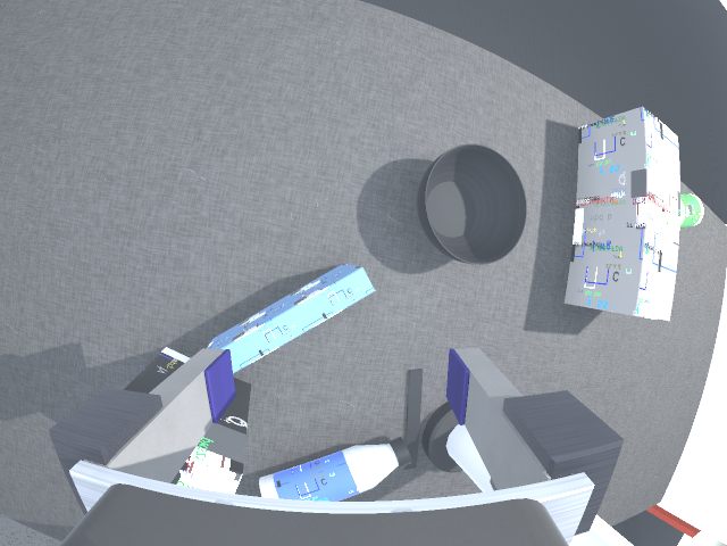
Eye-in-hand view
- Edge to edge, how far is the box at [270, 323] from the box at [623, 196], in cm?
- 26.7 centimeters
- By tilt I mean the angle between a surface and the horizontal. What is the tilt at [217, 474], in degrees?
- 0 degrees
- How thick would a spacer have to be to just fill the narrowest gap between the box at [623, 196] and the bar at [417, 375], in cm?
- 20.3 centimeters
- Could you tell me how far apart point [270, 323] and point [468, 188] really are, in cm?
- 23.6 centimeters
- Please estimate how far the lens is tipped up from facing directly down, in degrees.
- 15 degrees
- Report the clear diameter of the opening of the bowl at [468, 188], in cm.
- 10.5 centimeters
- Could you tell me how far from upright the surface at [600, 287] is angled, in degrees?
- 0 degrees
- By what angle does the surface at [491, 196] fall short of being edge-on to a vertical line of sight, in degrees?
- 37 degrees
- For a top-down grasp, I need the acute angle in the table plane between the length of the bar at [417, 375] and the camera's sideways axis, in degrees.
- 90 degrees
